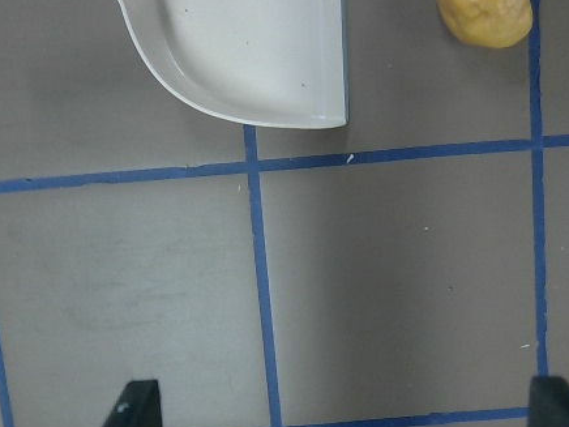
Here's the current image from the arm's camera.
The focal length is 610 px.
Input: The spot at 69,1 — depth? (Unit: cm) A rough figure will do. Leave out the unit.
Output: 50
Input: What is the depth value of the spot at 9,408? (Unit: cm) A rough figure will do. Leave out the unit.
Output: 54
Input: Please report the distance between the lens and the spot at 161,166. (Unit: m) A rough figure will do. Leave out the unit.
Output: 0.51
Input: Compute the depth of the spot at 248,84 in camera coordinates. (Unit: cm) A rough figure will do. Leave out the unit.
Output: 50
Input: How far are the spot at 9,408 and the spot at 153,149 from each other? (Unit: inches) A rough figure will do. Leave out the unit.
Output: 10
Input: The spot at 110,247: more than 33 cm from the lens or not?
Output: Yes
